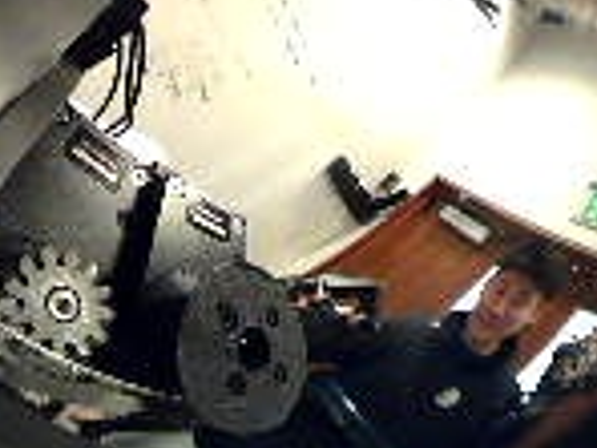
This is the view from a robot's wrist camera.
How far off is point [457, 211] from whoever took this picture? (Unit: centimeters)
around 151.3 cm

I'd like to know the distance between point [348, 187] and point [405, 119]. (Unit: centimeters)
around 40.2 cm

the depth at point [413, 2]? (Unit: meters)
around 1.082 m

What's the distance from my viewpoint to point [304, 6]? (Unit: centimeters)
around 92.8 cm

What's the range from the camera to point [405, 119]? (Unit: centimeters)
around 141.4 cm

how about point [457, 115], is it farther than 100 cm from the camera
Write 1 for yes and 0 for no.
1

